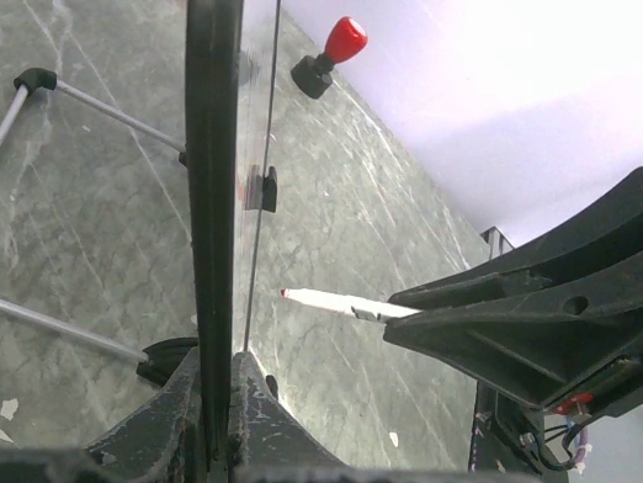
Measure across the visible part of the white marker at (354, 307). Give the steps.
Actual size ≈ 5.9 cm
Edge pixels: (280, 293), (403, 316)
Size in pixels = √((403 − 280)² + (316 − 293)²) = 125 px
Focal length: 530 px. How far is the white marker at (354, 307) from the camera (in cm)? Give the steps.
Depth = focal length × actual size / size in pixels = 530 × 5.9 / 125 = 25.0 cm
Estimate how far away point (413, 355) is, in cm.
42.0
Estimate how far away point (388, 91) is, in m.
0.693
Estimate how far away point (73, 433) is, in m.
0.216
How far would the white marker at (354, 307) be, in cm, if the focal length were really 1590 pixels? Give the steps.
Depth = focal length × actual size / size in pixels = 1590 × 5.9 / 125 = 75.0 cm
